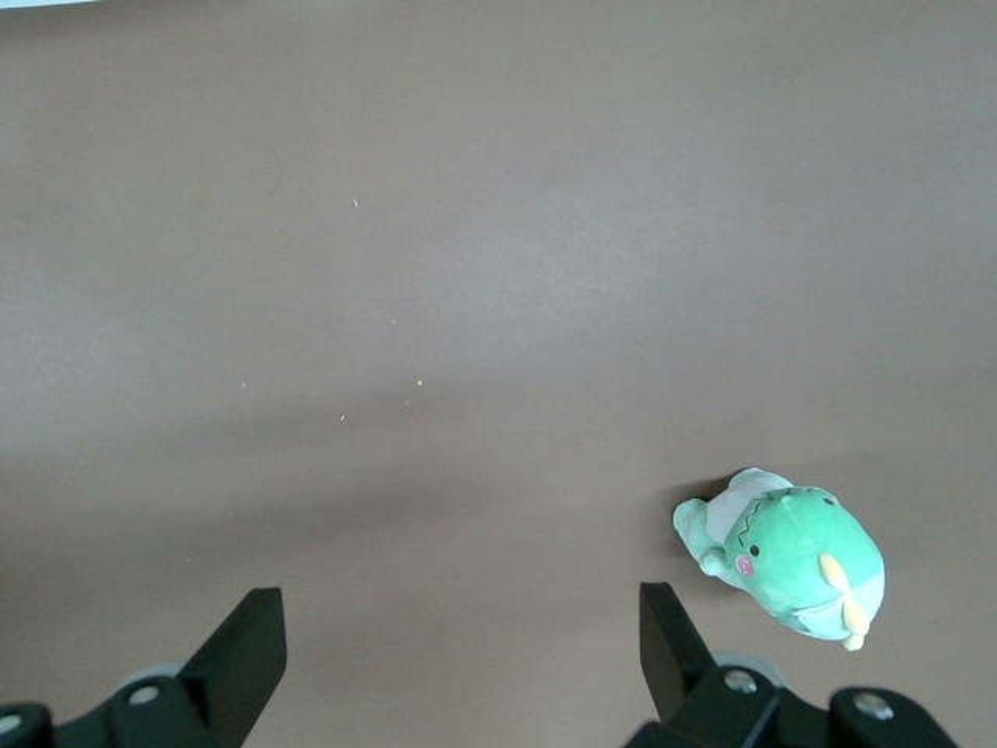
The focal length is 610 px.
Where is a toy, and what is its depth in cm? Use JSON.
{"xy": [776, 538], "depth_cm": 43.8}
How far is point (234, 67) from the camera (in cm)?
53.8
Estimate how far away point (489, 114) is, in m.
0.552
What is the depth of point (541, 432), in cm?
58.4
